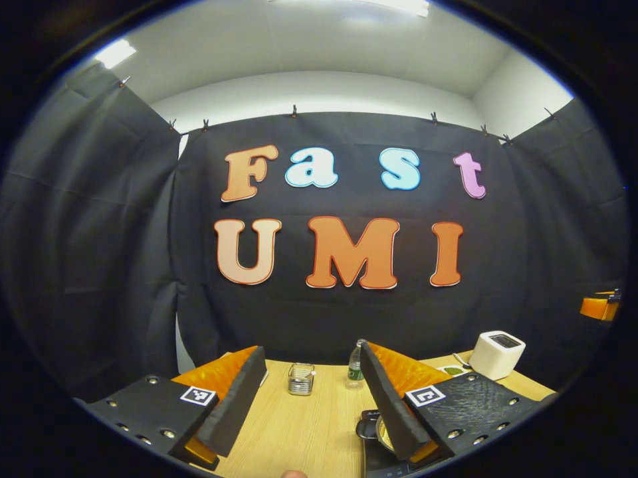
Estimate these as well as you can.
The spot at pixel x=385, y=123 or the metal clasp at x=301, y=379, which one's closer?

metal clasp at x=301, y=379

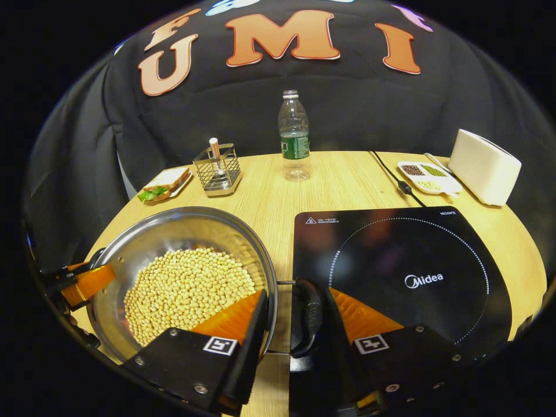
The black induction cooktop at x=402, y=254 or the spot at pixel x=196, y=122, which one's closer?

black induction cooktop at x=402, y=254

